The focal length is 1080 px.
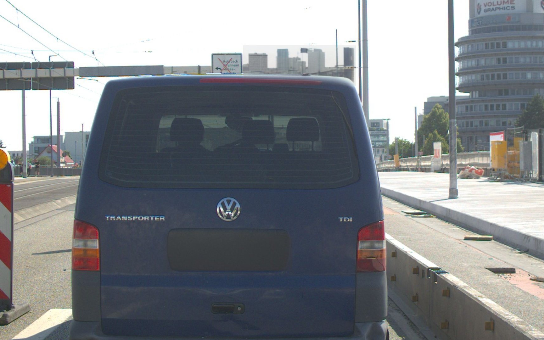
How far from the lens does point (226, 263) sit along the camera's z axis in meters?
5.73

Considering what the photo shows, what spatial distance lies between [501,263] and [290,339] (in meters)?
9.25

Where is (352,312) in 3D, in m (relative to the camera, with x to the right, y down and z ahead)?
(0.43, 0.76, 5.81)

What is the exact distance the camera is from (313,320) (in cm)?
574

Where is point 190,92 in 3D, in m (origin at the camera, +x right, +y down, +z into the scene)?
(-0.44, -0.42, 5.91)

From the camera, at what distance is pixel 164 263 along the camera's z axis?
19.0ft

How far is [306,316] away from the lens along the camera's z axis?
5.76 m

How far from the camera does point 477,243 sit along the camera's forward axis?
18.4 meters

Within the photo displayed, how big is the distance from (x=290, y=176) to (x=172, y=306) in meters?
0.93

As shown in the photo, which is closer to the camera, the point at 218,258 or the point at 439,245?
the point at 218,258

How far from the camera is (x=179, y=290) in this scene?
19.0 feet

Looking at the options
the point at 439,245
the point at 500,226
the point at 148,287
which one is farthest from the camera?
the point at 500,226

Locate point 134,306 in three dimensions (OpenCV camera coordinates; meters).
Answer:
(-0.74, 0.73, 5.79)

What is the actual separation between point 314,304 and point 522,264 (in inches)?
391

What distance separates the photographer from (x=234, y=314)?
5742 mm

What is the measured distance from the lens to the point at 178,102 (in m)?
5.85

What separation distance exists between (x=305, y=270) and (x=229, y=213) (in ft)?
1.68

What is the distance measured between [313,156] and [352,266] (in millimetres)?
625

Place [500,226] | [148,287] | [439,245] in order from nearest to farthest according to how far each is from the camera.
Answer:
[148,287]
[439,245]
[500,226]

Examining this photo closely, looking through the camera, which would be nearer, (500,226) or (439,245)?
(439,245)

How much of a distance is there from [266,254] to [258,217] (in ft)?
0.70

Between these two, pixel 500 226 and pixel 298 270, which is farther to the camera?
pixel 500 226

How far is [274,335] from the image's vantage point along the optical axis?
5.77 metres
